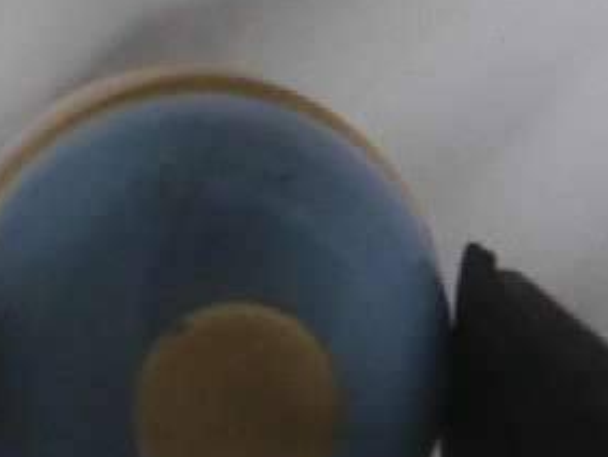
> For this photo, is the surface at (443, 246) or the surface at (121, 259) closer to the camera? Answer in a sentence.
It's the surface at (121, 259).
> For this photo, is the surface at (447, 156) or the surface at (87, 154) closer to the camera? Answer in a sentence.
It's the surface at (87, 154).
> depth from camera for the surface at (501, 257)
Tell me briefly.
Somewhere near 20.3 cm.
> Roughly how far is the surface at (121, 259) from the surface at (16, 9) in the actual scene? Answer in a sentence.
I get 9.7 cm.
